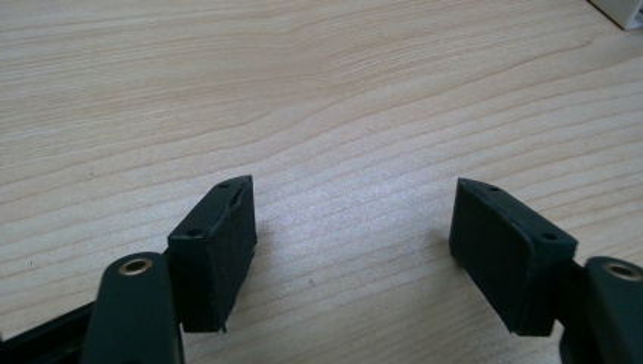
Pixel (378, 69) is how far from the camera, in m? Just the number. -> 0.149
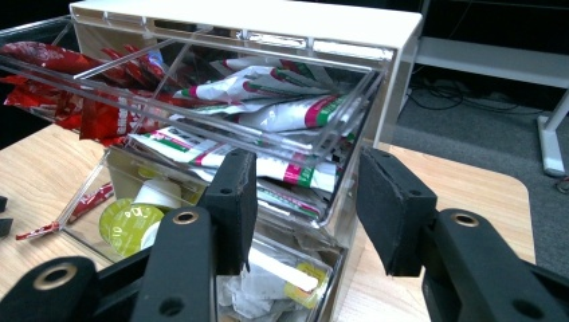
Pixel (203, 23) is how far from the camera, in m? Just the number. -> 0.181
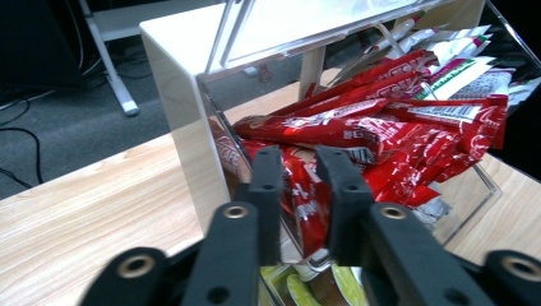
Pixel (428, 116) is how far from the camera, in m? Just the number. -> 0.146
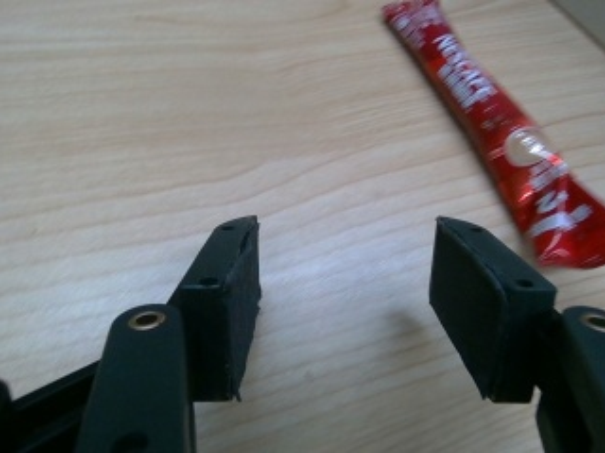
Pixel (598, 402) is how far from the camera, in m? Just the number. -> 0.051
